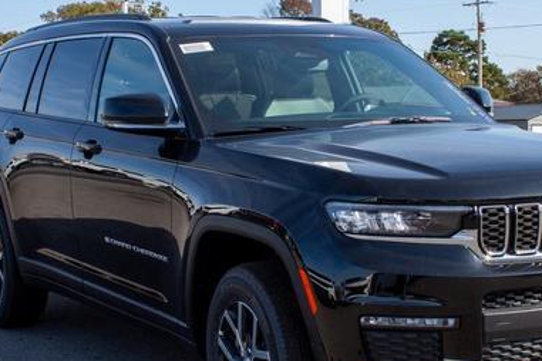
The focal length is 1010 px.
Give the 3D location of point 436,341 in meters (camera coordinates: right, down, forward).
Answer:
(0.58, 0.57, 3.53)

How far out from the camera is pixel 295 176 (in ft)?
12.7

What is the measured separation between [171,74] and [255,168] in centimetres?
99

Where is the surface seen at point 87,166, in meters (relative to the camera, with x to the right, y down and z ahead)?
(-0.96, -0.07, 5.37)

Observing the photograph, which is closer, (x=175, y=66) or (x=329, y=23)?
(x=175, y=66)

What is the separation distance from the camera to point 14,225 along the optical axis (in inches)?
251

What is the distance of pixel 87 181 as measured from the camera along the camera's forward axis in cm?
538

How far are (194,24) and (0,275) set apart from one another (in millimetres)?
2393

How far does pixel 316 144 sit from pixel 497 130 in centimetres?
103

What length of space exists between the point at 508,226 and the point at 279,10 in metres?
56.1

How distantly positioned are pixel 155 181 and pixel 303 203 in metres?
1.18

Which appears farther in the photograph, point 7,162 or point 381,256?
point 7,162

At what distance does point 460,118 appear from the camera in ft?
17.0

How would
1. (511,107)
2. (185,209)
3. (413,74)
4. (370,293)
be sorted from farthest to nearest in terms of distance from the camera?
(511,107), (413,74), (185,209), (370,293)

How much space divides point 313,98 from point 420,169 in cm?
141

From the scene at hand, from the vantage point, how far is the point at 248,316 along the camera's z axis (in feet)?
13.6

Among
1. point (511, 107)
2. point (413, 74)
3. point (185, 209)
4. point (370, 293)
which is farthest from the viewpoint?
point (511, 107)

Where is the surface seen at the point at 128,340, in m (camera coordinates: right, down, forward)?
(-0.89, 1.01, 6.40)

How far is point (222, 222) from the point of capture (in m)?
4.19

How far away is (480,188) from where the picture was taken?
358cm

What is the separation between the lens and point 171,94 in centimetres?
483

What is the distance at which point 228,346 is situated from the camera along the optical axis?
431cm

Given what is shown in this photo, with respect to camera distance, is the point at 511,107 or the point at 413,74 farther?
the point at 511,107
